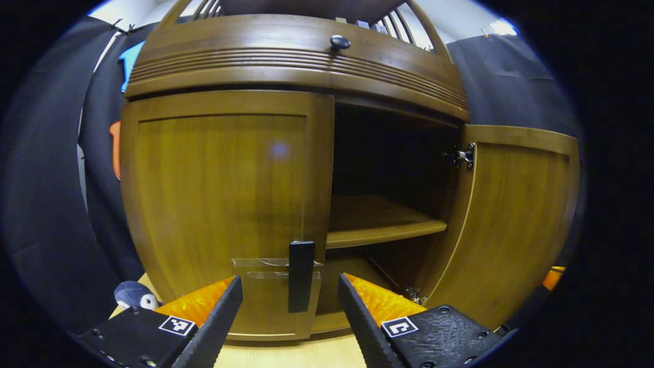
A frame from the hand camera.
Operator: camera to the honey-brown wooden shoe cabinet at pixel 224,175 distance pls
Answer in cm.
Robot: 19.8 cm
Operator: Identify whichever of the round black knob at pixel 339,42 and the point at 163,132 lies farther from the camera.
Robot: The round black knob at pixel 339,42
Operator: Measure how far the flat black door handle at pixel 301,275 and the point at 243,49 are from each other. Answer in cm.
Robot: 32.6 cm
Operator: distance from the honey-brown wooden shoe cabinet at pixel 224,175 to the round black knob at pixel 339,42? Answer in cm.
Robot: 22.9 cm
Operator: Identify the one closer to the camera: the point at 336,226 or the flat black door handle at pixel 301,275.
Robot: The flat black door handle at pixel 301,275
Operator: quick q: the point at 243,49 farther from cam than the point at 249,257?
Robot: No
Operator: Looking at this photo, what's the depth of the point at 283,215? Answer in cm.
Robot: 23.1 cm
Operator: how far between the point at 196,58 and the point at 283,215
Answer in cm.
Robot: 24.5 cm
